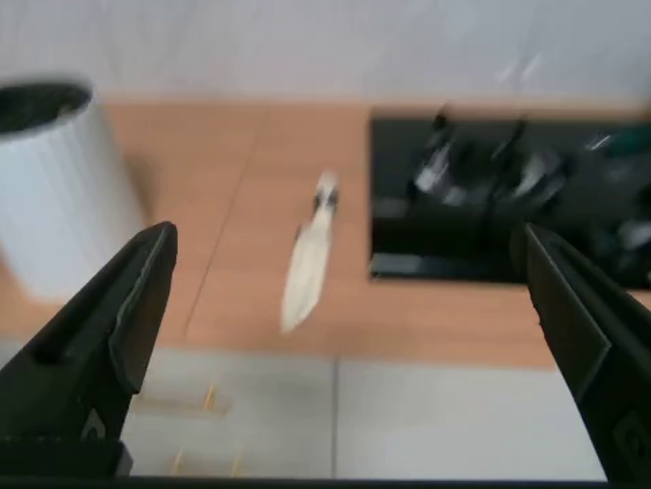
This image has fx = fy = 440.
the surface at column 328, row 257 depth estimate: 19.8 inches.
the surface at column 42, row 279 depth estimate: 17.6 inches.
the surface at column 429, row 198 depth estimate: 22.3 inches.
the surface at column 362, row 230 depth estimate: 21.0 inches.
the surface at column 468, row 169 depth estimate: 23.4 inches.
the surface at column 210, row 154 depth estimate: 25.7 inches.
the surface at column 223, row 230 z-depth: 21.2 inches.
